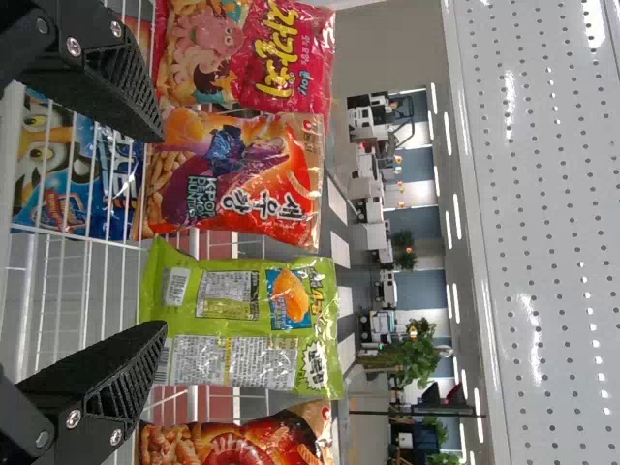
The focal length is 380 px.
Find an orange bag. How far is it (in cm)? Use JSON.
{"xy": [225, 171], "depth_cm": 42.7}
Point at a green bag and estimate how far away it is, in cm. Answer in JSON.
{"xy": [253, 324], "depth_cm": 40.1}
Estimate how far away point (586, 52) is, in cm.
42.6
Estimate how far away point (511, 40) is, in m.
0.447
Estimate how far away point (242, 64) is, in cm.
44.7
